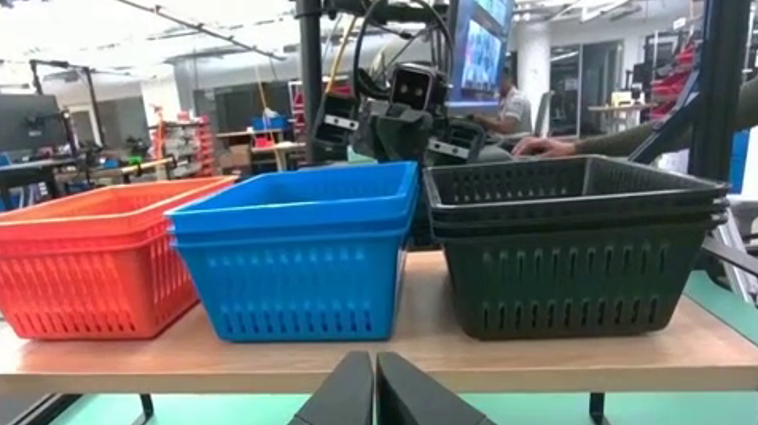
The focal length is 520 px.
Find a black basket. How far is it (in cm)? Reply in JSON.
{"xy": [564, 284], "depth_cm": 25.3}
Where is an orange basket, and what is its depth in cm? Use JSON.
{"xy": [75, 261], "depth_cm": 29.8}
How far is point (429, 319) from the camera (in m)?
0.309
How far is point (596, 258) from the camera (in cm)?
24.2
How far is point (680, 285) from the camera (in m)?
0.246
